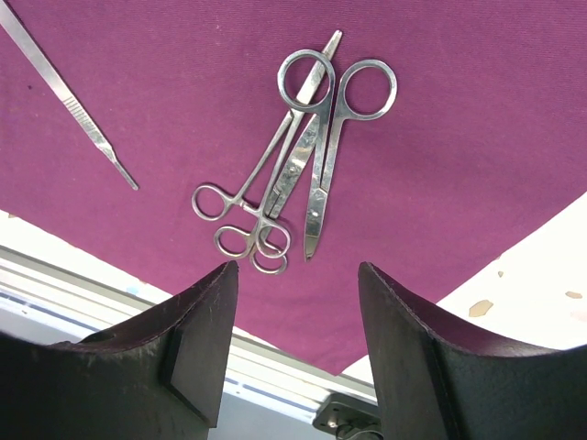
1. Question for the scene: gripper goes 110 millimeters ahead in its facing direction — is the maroon cloth located at (475, 156) still beyond it? Write 1 for yes and 0 for no.
0
2. Question for the scene: gripper goes 89 millimeters ahead in its facing direction — is the scissors located at (255, 238) still beyond it? Write 1 for yes and 0 for no.
0
3. Question for the scene: gripper goes 300 millimeters ahead in its facing direction — is the thin silver instrument located at (60, 91) still beyond it? Write 1 for yes and 0 for no.
0
4. Align with the maroon cloth located at (475, 156): left or right?
right
